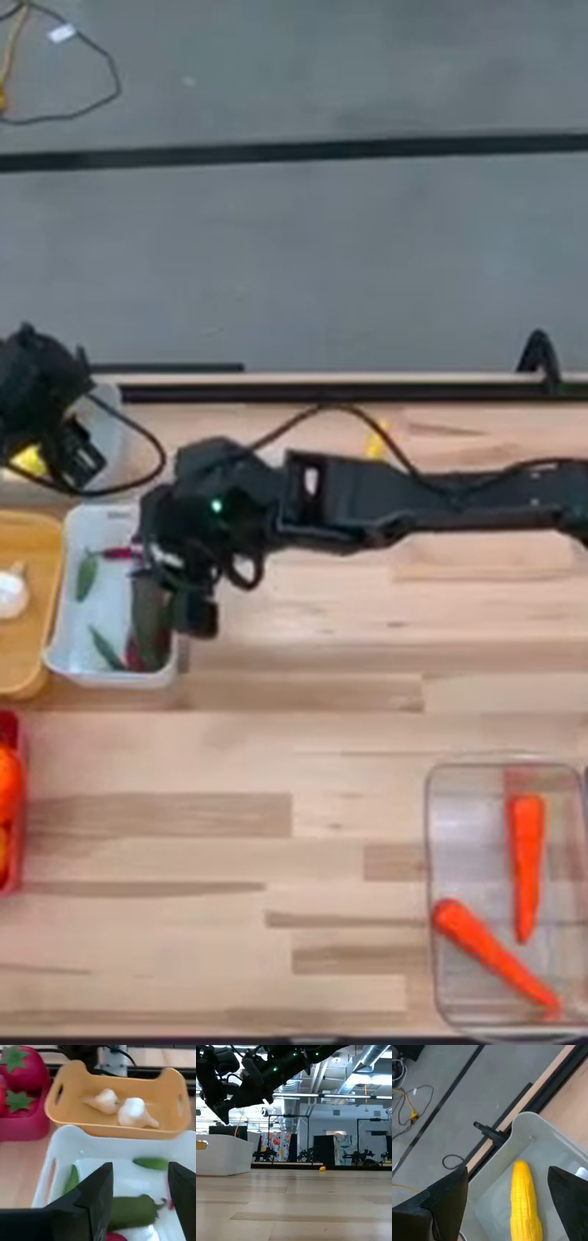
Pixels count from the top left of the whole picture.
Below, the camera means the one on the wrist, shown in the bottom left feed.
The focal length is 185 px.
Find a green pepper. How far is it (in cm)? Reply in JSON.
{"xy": [133, 1210], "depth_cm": 22.8}
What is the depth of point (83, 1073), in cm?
34.2
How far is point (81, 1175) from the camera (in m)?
0.284
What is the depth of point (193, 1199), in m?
0.075
